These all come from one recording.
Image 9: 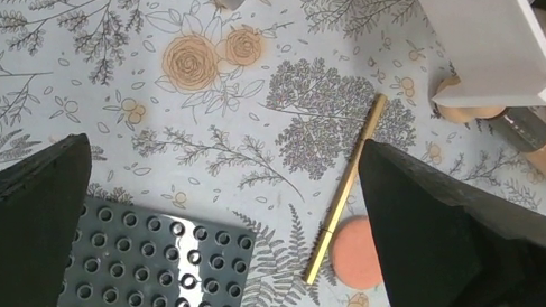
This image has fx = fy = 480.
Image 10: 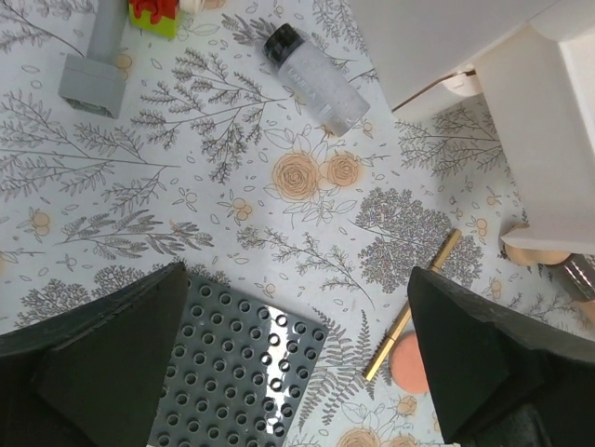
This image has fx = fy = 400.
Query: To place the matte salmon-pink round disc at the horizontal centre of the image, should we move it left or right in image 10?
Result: left
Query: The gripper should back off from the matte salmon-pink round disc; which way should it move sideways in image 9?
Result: left
